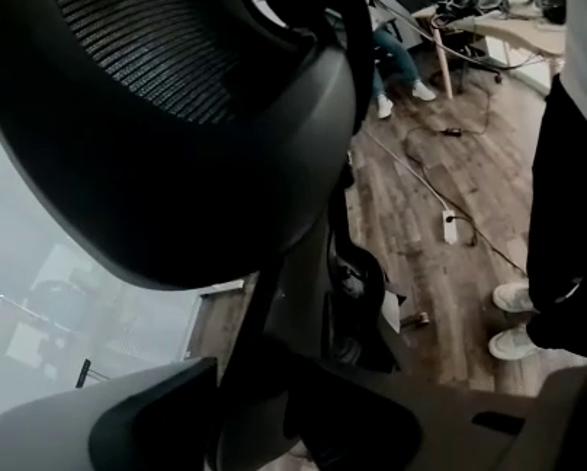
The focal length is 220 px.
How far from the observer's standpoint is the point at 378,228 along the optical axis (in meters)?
1.341

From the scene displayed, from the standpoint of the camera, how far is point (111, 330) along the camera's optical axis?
1.144 metres

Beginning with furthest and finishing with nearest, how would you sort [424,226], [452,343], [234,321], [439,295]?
[234,321]
[424,226]
[439,295]
[452,343]

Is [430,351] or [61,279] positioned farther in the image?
[61,279]

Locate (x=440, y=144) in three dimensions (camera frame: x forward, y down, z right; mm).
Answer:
(1418, -651, 1056)

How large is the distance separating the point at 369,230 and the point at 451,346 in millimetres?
785

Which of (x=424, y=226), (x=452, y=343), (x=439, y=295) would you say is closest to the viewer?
(x=452, y=343)

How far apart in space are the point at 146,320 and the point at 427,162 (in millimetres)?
2379

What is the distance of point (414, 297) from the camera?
99.5cm

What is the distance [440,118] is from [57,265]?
3031 millimetres

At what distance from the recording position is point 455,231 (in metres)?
1.058

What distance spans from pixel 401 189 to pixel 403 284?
65.6cm

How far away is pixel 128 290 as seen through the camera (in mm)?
1354

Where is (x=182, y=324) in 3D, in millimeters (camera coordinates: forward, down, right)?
(1655, 783, -962)

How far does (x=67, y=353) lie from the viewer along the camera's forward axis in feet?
2.731

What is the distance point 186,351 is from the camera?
1.604m

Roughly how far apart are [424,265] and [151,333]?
192.7 centimetres

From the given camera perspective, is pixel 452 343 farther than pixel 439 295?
No

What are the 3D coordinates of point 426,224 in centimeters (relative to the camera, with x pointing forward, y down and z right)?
(117.3, -7.1, 74.4)

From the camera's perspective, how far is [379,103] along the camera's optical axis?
197.9cm

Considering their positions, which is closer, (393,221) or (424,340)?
(424,340)

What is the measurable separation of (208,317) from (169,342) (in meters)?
0.402

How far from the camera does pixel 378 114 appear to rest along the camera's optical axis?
2.059 meters
